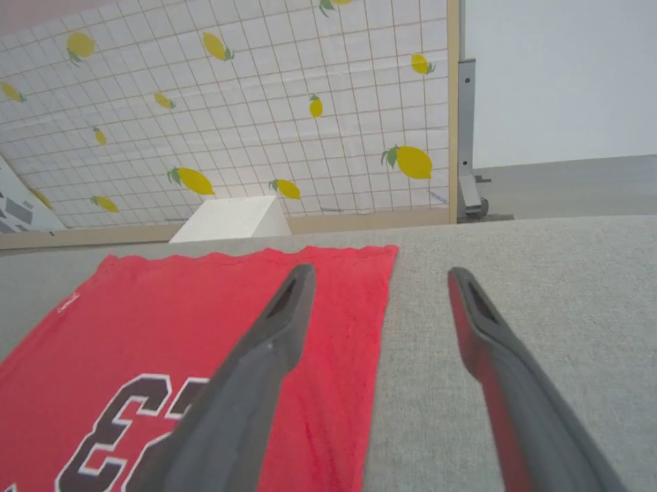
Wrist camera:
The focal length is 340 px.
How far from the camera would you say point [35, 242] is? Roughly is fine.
The depth is 52 in.

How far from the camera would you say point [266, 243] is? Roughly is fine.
The depth is 16 in.

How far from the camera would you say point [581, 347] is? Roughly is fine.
The depth is 8 in.

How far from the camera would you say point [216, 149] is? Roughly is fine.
The depth is 35 in.

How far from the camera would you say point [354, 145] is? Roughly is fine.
The depth is 32 in.

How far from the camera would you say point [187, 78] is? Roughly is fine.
The depth is 31 in.

